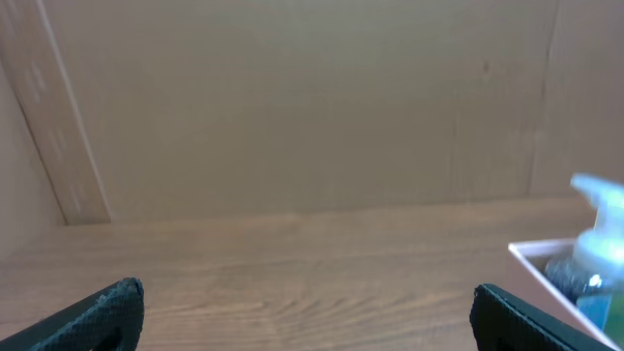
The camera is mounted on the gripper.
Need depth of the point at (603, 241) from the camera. Approximately 25.2cm.
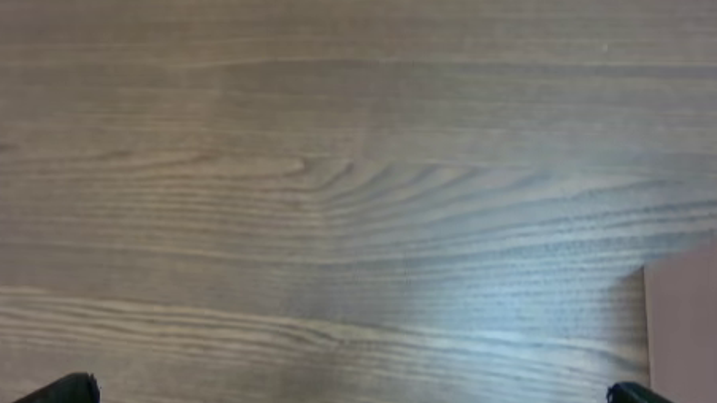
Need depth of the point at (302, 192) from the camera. Approximately 39.9cm.
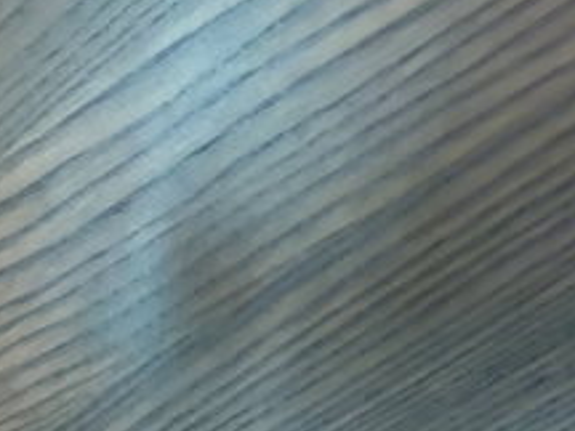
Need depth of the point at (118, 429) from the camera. Approximately 24.8cm.
